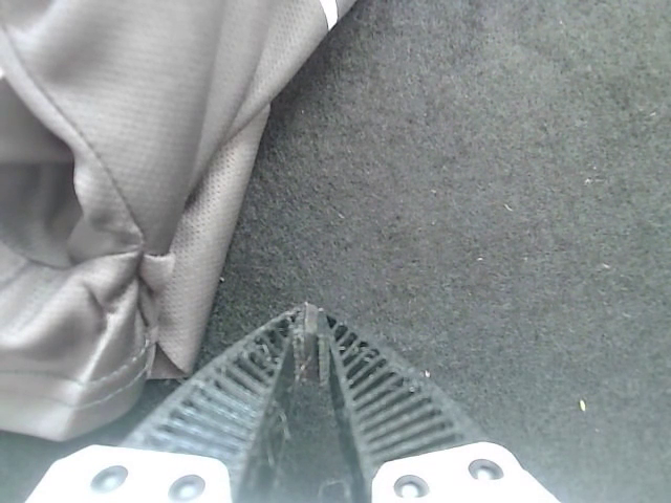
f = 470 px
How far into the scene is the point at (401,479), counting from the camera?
Roughly 0.080 m.

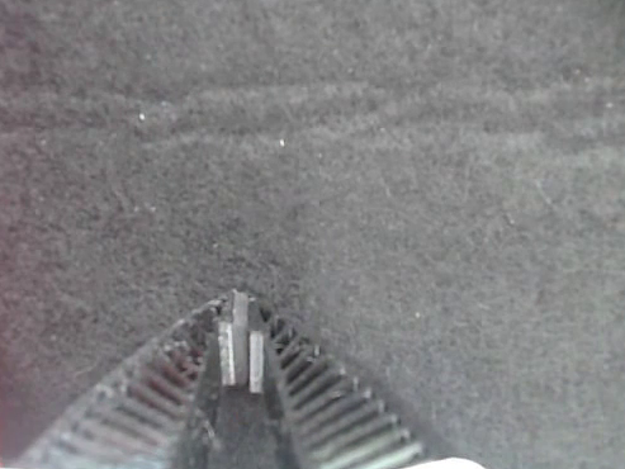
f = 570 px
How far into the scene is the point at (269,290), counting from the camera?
Roughly 0.122 m.

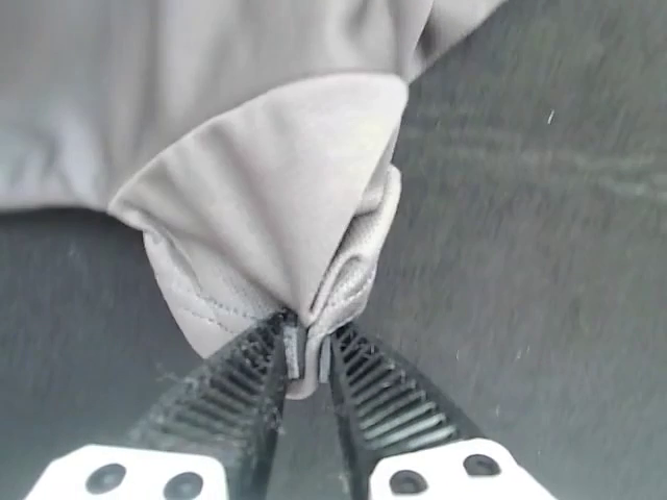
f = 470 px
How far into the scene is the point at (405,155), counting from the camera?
Roughly 0.187 m.

